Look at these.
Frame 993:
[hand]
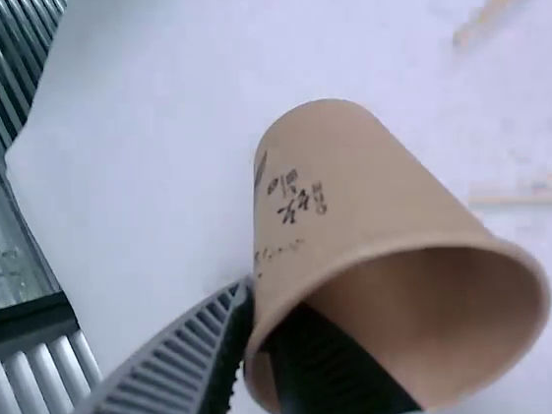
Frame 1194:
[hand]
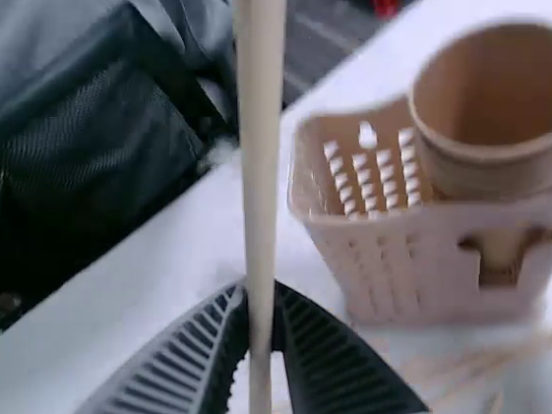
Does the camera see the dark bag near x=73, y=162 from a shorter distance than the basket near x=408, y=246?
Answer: No
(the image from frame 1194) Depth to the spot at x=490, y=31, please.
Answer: Roughly 20.9 cm
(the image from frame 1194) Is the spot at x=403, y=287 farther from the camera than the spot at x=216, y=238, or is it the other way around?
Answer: The spot at x=216, y=238
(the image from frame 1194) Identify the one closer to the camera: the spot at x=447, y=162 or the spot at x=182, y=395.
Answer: The spot at x=182, y=395
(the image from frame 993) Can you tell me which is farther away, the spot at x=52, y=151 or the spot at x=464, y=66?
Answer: The spot at x=52, y=151
